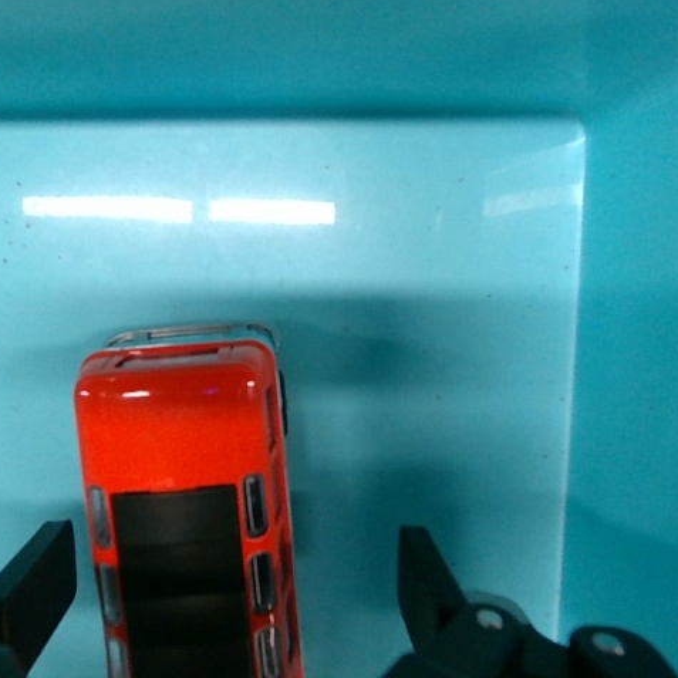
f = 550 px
The bus at (186, 493): how far above or below the gripper axis, as the wrist camera sees it? Reply in plain English.
A correction of 3.1 centimeters up.

How much distance separates the camera from the bus at (186, 493)? Reply in plain English.
12.0 centimeters or so.

How far left or right should I steer the arm to line up with the bus at (186, 493)? Reply in plain English.
0.9 centimeters left, approximately.

